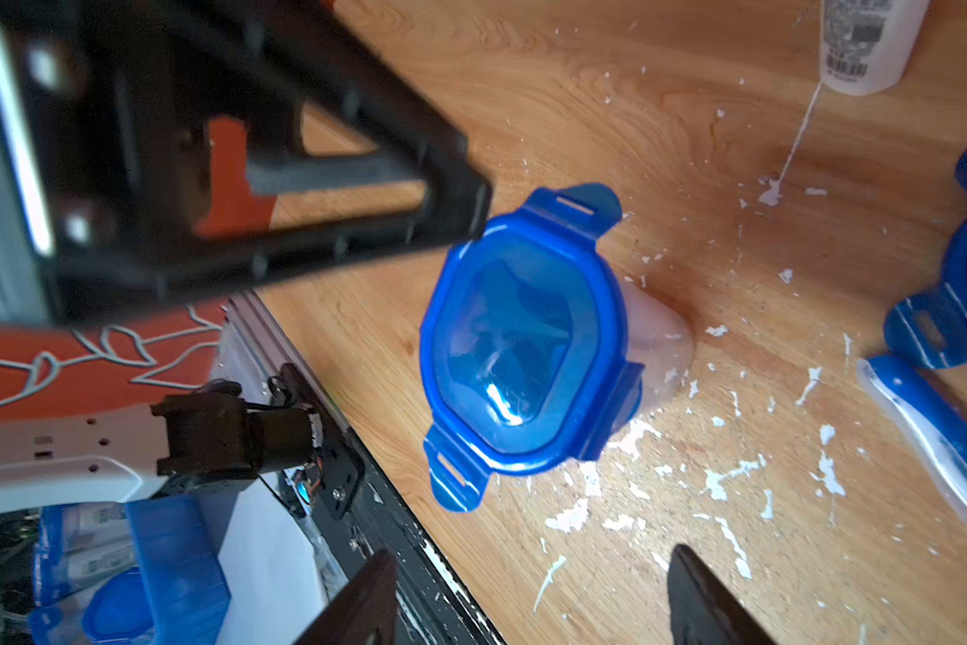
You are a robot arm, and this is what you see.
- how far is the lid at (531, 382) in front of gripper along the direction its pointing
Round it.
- About 5 cm.
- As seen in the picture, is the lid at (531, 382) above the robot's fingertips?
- Yep.
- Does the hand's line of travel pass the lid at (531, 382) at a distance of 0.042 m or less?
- Yep.
